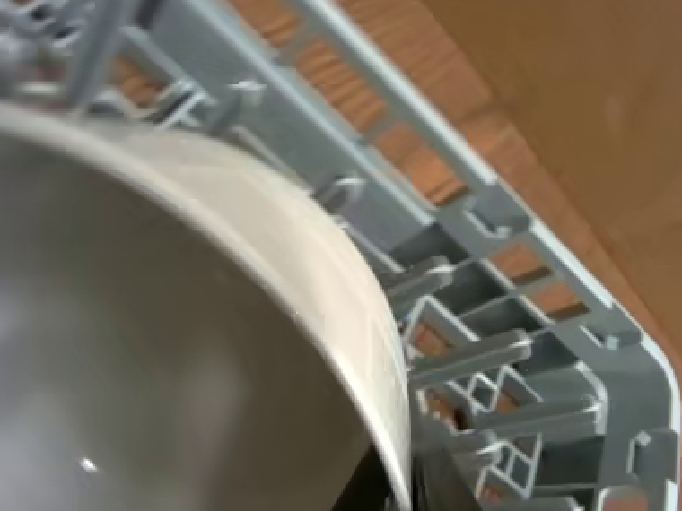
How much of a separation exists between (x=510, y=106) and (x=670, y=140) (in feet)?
0.41

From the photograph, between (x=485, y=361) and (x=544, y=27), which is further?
(x=544, y=27)

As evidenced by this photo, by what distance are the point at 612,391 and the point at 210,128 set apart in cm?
25.2

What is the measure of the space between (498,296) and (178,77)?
0.631ft

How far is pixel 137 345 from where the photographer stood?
14.7cm

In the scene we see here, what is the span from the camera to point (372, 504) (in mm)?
71

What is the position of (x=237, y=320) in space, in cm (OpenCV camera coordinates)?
(-2.3, 1.5, 13.8)

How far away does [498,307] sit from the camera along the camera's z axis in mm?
309

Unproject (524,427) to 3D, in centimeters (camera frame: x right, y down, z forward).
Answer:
(10.1, 9.4, 30.8)

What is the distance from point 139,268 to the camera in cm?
13.8

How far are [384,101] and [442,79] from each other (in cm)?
21.1

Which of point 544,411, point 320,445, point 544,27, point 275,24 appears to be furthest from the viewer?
point 544,27

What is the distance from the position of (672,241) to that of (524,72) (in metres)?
0.18

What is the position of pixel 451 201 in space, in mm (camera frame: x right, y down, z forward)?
(53, -26, 276)

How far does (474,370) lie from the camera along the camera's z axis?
27.0 centimetres

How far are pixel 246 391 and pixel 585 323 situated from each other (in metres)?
0.21

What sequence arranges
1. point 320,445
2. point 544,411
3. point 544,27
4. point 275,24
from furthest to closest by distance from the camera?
point 544,27 → point 544,411 → point 275,24 → point 320,445

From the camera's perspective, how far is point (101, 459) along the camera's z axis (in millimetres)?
150

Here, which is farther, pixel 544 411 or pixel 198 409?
pixel 544 411

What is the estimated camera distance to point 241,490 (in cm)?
14.6

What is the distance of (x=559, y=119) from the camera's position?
1.456 ft

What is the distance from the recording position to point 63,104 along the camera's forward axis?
0.25 metres

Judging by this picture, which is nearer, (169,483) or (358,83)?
(169,483)
